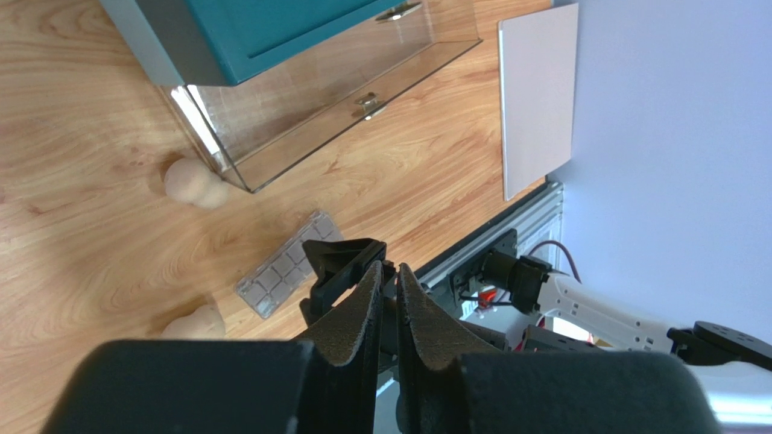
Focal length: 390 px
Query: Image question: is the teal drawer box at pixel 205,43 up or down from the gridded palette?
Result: Up.
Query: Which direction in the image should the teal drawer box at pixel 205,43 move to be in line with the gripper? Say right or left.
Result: Right.
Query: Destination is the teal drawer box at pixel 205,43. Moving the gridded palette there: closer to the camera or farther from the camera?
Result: Closer.
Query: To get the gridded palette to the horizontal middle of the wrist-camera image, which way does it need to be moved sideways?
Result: Right.
